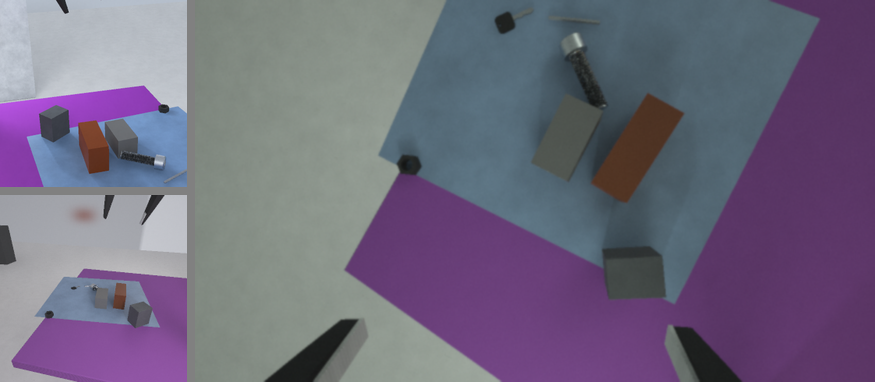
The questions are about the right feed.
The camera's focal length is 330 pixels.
Seen from the gripper's frame, the fingertips reach the bolt by moving 2 inches right, 3 inches up and 13 inches forward.
In the left-right direction, the nut is displaced from the claw by 7 inches left.
For a straight-on approach to the key, shift the end effector 2 inches left and 5 inches up.
